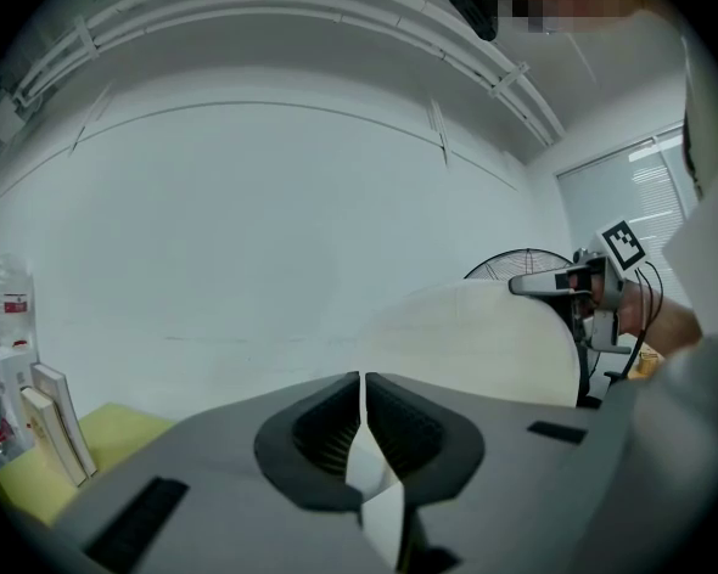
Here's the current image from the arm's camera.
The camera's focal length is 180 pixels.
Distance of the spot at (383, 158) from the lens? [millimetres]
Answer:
775 mm
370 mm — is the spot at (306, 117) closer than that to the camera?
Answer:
Nope
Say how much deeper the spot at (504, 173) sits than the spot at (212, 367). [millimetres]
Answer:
619 mm
